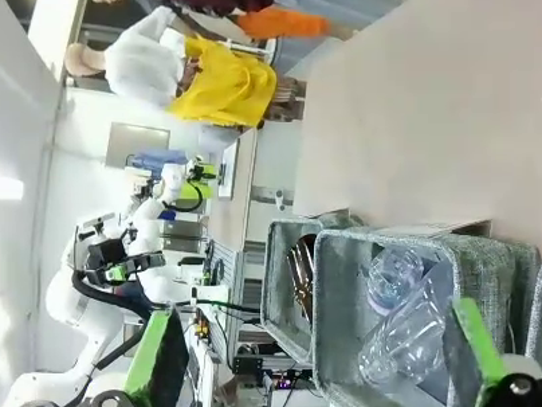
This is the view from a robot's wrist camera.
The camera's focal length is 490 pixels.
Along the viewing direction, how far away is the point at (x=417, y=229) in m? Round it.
0.5 metres

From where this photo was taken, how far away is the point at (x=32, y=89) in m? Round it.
4.3 metres

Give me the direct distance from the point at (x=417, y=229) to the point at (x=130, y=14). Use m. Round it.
5.6 metres

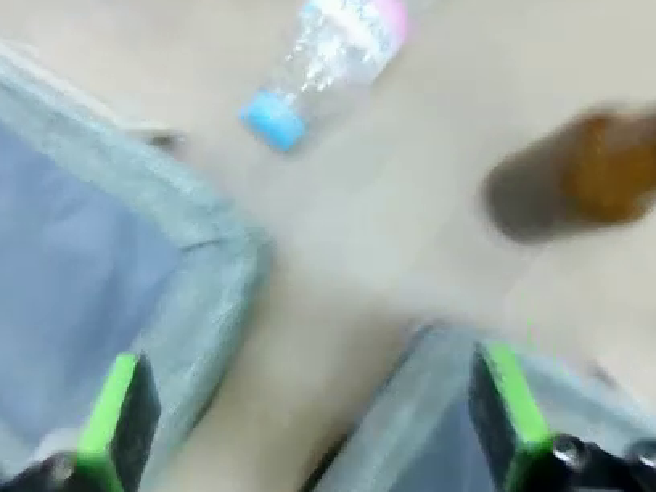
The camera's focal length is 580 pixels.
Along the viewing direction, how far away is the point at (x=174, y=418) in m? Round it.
0.2 metres

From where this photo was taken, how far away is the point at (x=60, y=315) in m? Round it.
0.3 metres

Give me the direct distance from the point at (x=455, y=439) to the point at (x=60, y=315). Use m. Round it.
0.2 metres

